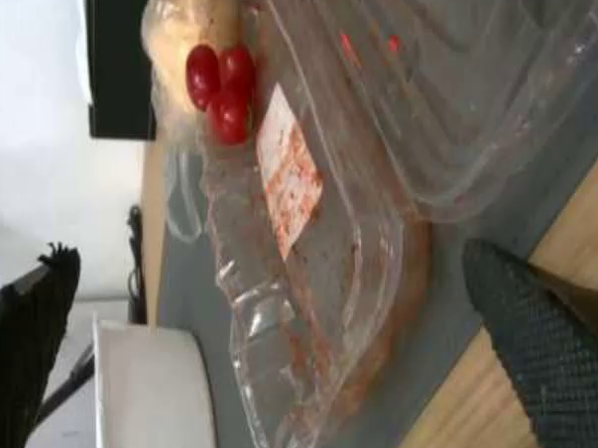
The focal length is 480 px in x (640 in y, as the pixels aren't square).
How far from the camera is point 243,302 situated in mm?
208

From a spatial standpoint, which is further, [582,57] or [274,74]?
[274,74]

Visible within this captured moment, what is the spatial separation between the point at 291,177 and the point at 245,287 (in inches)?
1.63

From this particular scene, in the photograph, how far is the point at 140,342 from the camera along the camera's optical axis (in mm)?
396

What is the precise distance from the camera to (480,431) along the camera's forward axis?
0.458 ft

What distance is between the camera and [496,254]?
0.397ft

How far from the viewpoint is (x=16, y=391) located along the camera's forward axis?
87 mm

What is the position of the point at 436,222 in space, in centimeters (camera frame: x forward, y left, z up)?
(14.8, -4.0, 0.0)

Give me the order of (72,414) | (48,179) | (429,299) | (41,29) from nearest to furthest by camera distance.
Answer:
(429,299)
(41,29)
(48,179)
(72,414)

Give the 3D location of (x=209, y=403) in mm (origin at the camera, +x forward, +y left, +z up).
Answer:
(385, 73, -110)

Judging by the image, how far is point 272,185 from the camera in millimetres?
227

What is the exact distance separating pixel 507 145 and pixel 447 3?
1.49 inches

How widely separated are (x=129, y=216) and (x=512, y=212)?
92.6cm

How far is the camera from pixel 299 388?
0.628 ft

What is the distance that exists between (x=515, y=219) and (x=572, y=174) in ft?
0.055

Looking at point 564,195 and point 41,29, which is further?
point 41,29

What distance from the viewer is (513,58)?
0.125 metres

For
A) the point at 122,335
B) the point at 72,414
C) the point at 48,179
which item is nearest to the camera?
the point at 122,335

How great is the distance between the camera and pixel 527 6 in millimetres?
122

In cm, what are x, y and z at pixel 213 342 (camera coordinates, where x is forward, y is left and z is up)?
(37.9, 6.9, -7.1)

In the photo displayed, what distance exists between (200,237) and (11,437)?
0.333m

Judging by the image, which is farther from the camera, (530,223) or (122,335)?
(122,335)

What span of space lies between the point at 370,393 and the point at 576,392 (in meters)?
0.103
